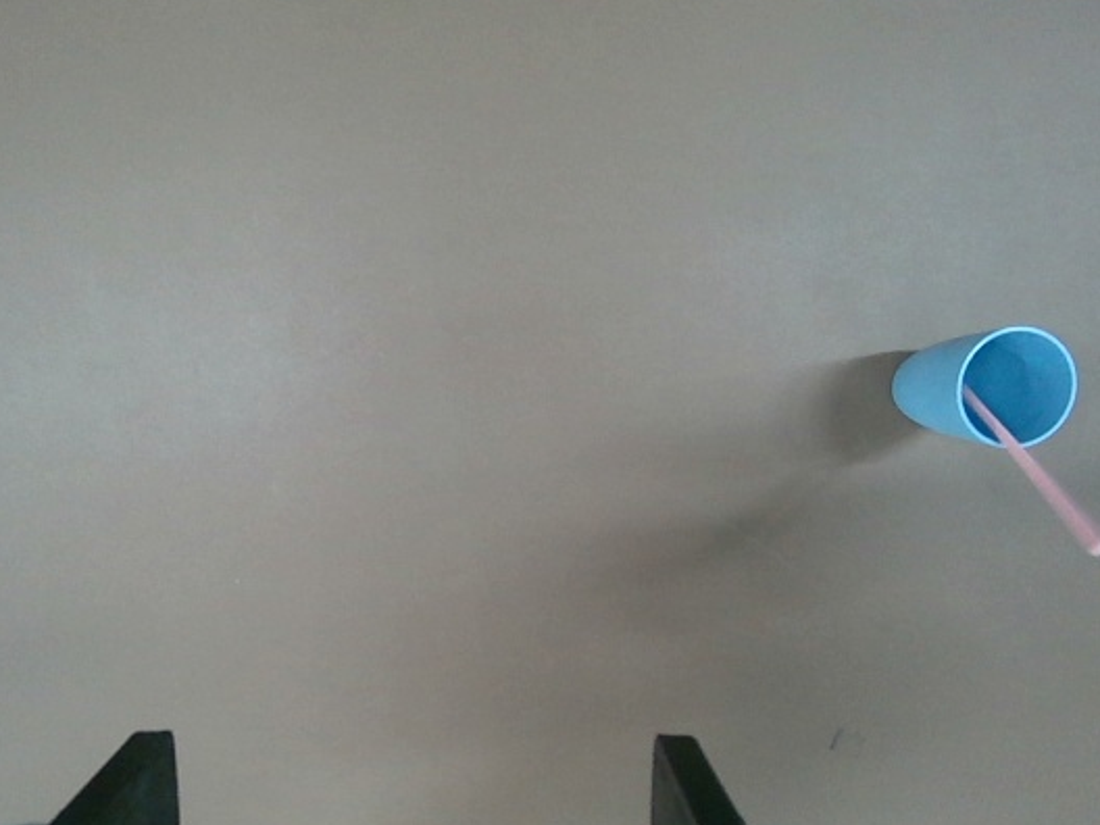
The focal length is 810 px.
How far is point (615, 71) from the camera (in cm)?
58.8
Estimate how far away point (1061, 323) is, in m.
0.609
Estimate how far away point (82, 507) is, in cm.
62.2
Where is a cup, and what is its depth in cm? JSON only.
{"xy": [940, 386], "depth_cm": 53.8}
